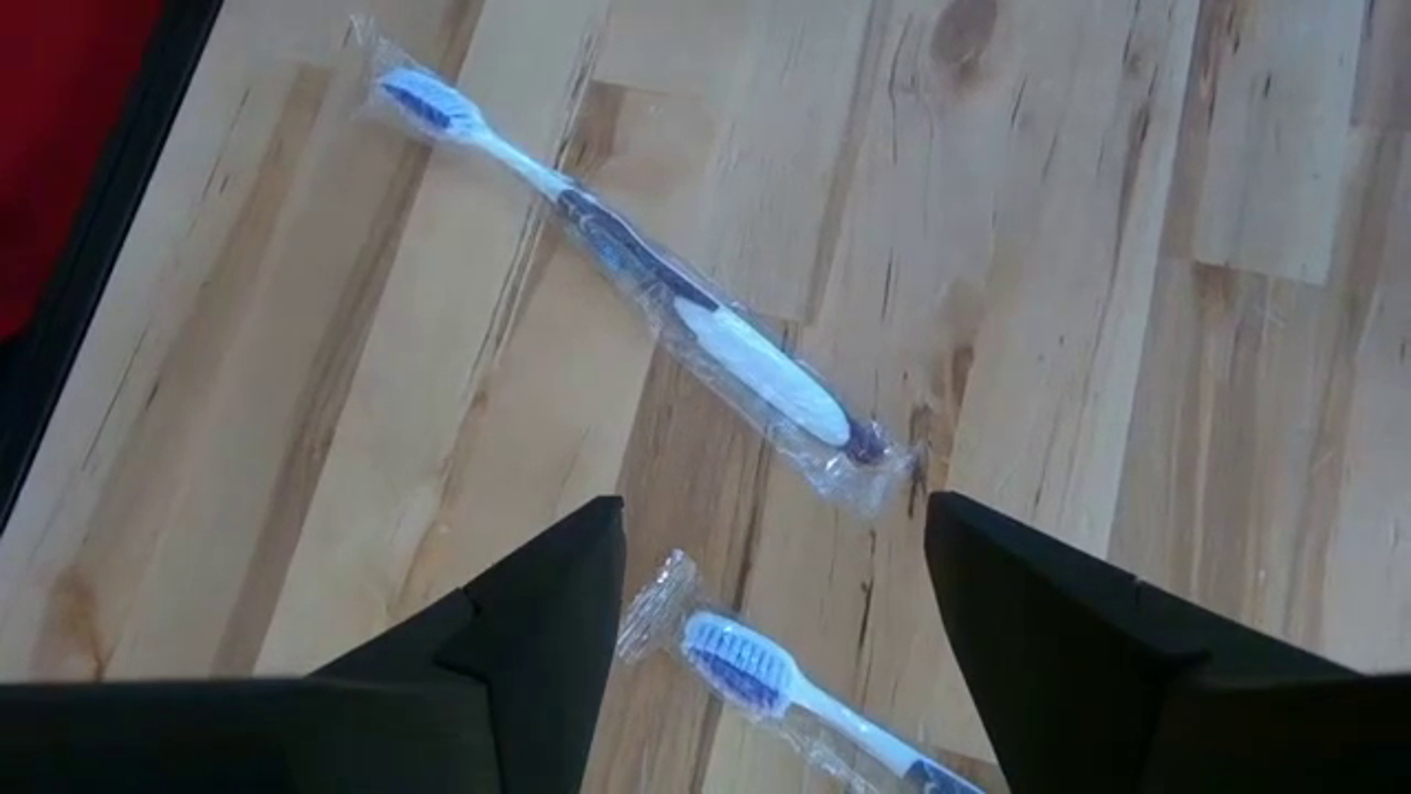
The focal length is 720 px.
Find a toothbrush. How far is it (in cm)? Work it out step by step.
Position in the image: (737, 351)
Endpoints: (400, 68), (859, 464)
Size in pixels = √((859 - 400)² + (464 - 68)²) = 606 px
Real size ≈ 17.8 cm
Depth = focal length · real size / size in pixels = 720 · 17.8 / 606 = 21.1 cm
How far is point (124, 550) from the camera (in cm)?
21.0
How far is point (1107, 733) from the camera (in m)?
0.066
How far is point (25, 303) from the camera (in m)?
0.233
